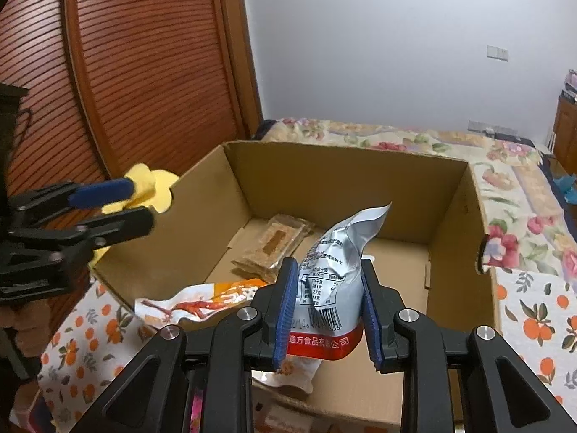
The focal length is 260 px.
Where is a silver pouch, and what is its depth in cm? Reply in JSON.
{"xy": [341, 252], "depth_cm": 11.6}
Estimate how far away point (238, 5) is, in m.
1.512
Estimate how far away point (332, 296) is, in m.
0.100
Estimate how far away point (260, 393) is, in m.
0.177
